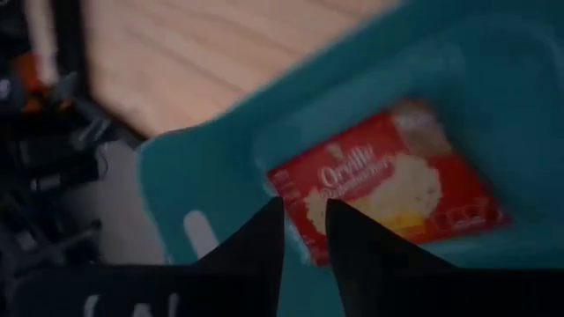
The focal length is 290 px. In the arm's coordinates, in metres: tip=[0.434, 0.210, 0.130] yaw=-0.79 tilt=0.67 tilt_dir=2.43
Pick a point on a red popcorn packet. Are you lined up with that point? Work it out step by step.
Red popcorn packet: at (386, 166)
Where the gripper would land if it went straight down: (408, 135)
Offset right in the image: about -0.012 m
Offset up in the image: about -0.026 m
Image right, in the arm's axes = (cos(yaw), sin(yaw)) = (cos(-0.79), sin(-0.79)) = (0.704, -0.710)
Image up, in the arm's axes = (-sin(yaw), cos(yaw)) = (0.710, 0.704)
Move = offset right * image right + offset up * image up = -0.012 * (0.704, -0.710) + (-0.026) * (0.710, 0.704) = (-0.027, -0.010) m
Goal = tip + move = (0.434, 0.210) + (-0.027, -0.010) = (0.407, 0.200) m
Distance to move = sqrt((-0.027)^2 + (-0.010)^2) = 0.029 m
Lined up (within 0.02 m)? 0.029 >= 0.02, so no
